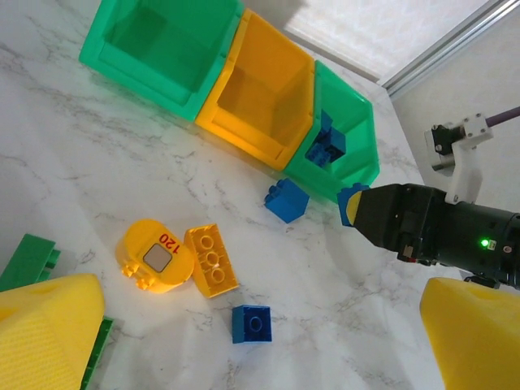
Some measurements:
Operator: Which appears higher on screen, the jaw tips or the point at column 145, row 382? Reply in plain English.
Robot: In the image, the jaw tips appear higher than the point at column 145, row 382.
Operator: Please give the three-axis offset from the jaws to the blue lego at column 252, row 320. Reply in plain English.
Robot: 0.9 cm to the left, 17.4 cm down and 12.9 cm forward from the fingertips.
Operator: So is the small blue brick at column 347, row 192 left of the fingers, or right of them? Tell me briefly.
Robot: The small blue brick at column 347, row 192? right.
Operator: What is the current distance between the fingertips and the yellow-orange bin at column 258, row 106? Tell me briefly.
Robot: Looks like 39.5 cm.
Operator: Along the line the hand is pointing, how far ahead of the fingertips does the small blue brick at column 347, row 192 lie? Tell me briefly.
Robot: Looks like 23.6 cm.
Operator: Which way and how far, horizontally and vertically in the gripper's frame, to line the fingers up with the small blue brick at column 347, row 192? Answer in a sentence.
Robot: It's 9.1 cm to the right and 9.8 cm down in the gripper's frame.
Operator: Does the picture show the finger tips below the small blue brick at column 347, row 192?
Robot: Yes.
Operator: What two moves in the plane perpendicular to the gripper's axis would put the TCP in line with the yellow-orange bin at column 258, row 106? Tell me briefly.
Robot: Move 0.8 cm to the left and 4.3 cm down.
